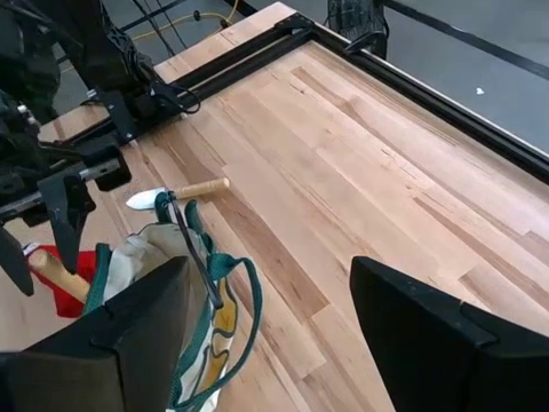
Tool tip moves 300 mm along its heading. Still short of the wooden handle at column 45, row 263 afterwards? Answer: No
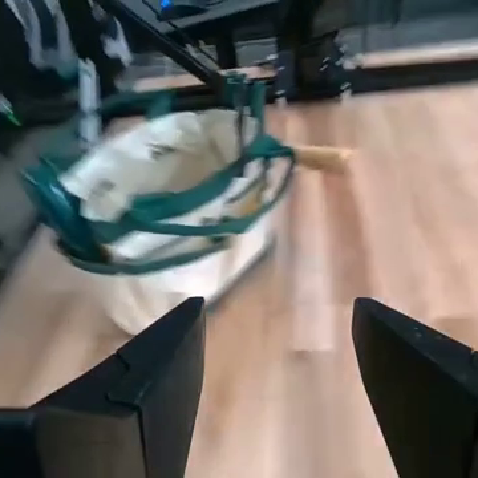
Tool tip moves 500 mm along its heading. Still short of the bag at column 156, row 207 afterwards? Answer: No
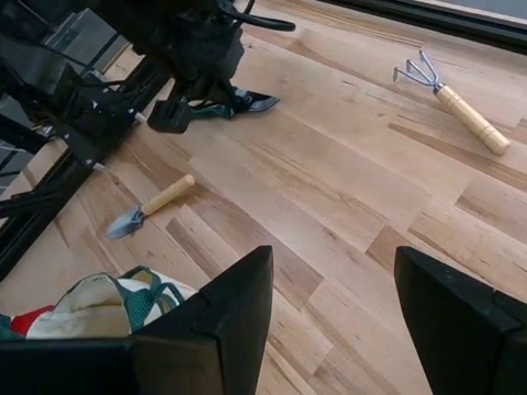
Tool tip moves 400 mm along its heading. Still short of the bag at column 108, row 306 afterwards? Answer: No
